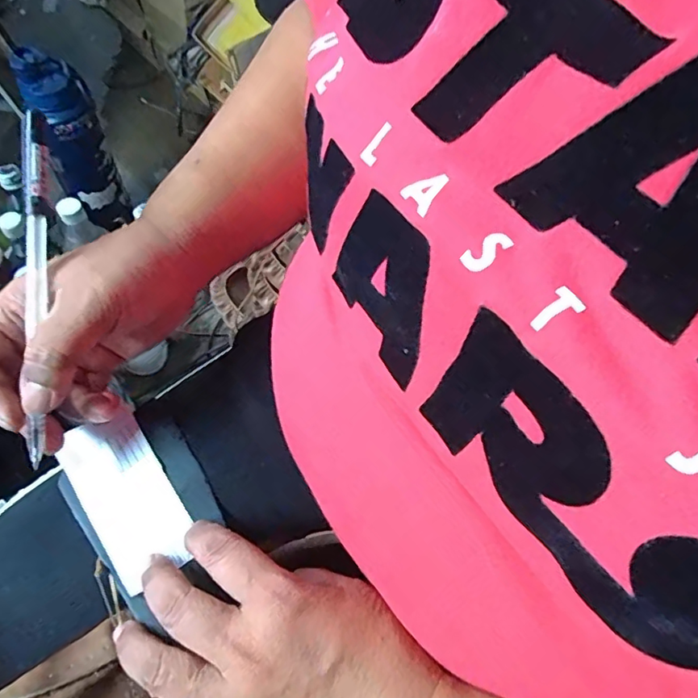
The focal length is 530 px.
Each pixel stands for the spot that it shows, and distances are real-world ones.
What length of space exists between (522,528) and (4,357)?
0.244m

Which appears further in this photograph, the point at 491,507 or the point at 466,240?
the point at 491,507

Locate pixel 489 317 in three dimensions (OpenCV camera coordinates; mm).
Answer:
(36, -8, 136)

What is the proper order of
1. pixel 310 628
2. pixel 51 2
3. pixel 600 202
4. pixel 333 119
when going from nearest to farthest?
1. pixel 600 202
2. pixel 333 119
3. pixel 310 628
4. pixel 51 2

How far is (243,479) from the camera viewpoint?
29.9cm

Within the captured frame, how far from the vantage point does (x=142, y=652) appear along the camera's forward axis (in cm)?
21.4

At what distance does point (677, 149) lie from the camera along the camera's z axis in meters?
0.121

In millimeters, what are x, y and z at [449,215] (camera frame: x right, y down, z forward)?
(27, -36, 144)

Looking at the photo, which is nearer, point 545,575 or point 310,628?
point 545,575

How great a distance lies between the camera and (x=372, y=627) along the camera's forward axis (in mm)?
219

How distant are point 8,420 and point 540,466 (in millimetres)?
235

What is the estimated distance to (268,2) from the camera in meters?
0.901

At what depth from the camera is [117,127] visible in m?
1.039

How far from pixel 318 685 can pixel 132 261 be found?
20.6cm

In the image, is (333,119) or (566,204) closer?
(566,204)

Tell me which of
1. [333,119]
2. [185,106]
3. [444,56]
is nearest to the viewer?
[444,56]

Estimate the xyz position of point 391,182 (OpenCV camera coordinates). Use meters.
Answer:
(0.012, -0.049, 0.157)

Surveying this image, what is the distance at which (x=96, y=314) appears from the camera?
9.59 inches

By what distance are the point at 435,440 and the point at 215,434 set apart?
183mm

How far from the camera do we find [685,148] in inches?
4.73

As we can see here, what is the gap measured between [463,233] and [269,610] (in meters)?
0.165

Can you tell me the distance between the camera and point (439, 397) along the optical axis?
0.166 metres

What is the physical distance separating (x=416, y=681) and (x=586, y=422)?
0.476 feet
